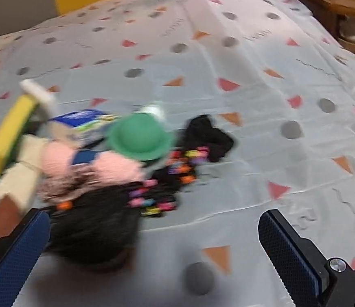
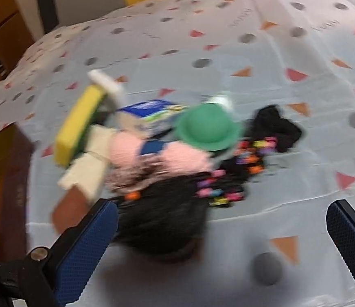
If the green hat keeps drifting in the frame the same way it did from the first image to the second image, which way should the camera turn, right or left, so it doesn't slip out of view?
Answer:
right
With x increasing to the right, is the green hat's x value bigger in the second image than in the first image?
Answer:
yes
